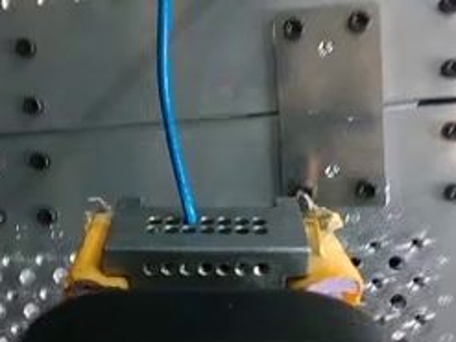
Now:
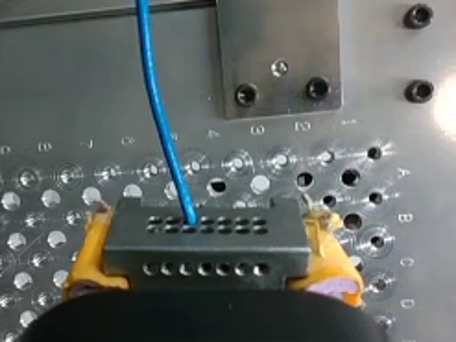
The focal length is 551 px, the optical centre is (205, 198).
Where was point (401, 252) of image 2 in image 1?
[441, 328]
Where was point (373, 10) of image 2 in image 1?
[415, 125]
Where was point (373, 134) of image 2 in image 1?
[416, 227]
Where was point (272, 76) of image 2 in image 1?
[325, 177]
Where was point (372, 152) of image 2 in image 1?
[414, 242]
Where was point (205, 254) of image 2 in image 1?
moved
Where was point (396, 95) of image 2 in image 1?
[435, 195]
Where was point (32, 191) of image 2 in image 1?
hidden
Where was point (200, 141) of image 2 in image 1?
hidden
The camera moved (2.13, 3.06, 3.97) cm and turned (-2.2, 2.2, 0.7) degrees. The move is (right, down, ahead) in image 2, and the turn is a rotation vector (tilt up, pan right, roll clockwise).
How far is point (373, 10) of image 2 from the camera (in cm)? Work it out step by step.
Match in image 1: (415, 125)
Lens distortion: small
Corrected for the turn = (415, 125) rotated by (2.2, -2.2, -0.7) degrees = (391, 102)
Disparity in y = 102 - 10 = 92 px
Pixels from centre = 102 - 198 = -96 px
Depth = (focal length * move down - pixels from centre * move ahead) / disparity = (551 * 3.06 - (-96) * 3.97) / 92 = (1686.06 - (-381.12)) / 92 = 2067.18 / 92 = 22.5 cm
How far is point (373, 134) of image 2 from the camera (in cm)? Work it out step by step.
Match in image 1: (416, 227)
Lens distortion: small
Corrected for the turn = (416, 227) rotated by (2.2, -2.2, -0.7) degrees = (392, 203)
Disparity in y = 203 - 134 = 69 px
Pixels from centre = 203 - 198 = 5 px
Depth = (focal length * move down - pixels from centre * move ahead) / disparity = (551 * 3.06 - 5 * 3.97) / 69 = (1686.06 - 19.85) / 69 = 1666.21 / 69 = 24.1 cm
